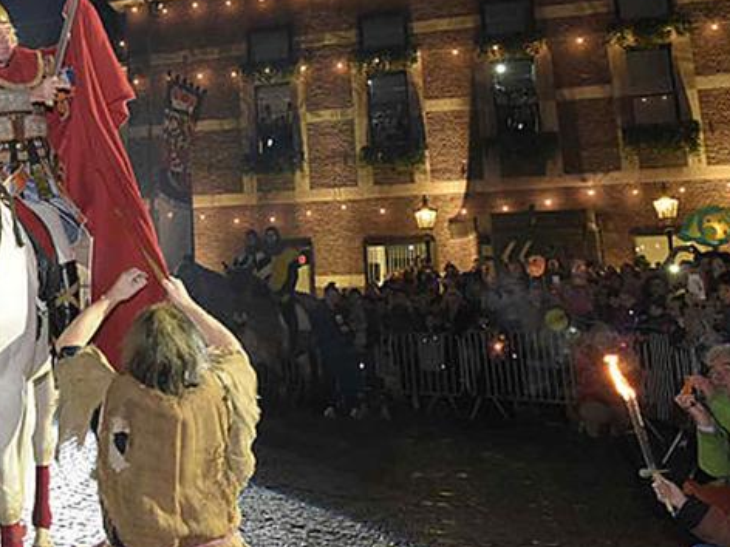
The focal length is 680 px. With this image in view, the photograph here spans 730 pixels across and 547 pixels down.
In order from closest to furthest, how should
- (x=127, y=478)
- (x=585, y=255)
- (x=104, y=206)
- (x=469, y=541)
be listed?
(x=127, y=478) < (x=104, y=206) < (x=469, y=541) < (x=585, y=255)

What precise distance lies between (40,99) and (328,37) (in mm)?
16463

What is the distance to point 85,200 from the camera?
3560mm

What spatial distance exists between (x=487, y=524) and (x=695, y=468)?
2.44m

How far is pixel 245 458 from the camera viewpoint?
2.58 m

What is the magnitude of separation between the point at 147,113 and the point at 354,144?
20.6 ft

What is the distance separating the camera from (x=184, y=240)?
18892 millimetres

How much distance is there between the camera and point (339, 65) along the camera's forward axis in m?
19.4

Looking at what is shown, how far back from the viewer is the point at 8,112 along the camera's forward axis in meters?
4.07

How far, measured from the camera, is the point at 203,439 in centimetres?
247

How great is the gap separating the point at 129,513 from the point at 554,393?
8721 millimetres

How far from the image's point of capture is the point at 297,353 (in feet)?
38.9

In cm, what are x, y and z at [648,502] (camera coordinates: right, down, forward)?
(235, 194, 592)

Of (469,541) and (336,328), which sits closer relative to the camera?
(469,541)

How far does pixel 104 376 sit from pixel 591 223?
1720 cm

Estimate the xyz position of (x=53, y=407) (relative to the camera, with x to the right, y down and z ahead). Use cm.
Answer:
(-206, 88, 418)

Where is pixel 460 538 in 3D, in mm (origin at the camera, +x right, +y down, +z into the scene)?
(670, 1919, 4884)

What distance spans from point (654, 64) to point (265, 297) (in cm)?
1311

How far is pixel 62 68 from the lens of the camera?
3945mm

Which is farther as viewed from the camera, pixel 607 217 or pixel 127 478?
pixel 607 217

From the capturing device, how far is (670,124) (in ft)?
61.0

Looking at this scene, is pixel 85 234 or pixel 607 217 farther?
pixel 607 217

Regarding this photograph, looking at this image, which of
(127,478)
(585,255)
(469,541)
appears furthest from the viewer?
(585,255)
